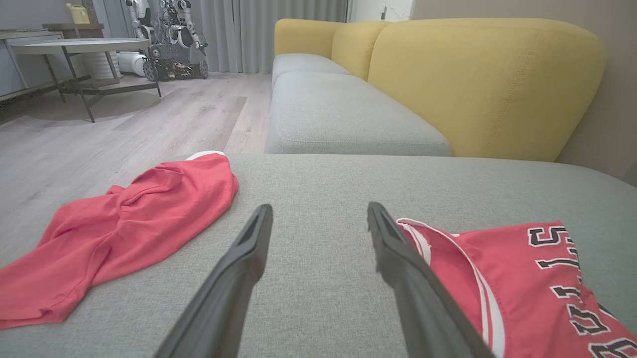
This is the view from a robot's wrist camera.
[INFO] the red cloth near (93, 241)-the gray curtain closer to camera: red cloth
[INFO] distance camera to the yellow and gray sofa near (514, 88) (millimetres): 604
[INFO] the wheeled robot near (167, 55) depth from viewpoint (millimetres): 2711
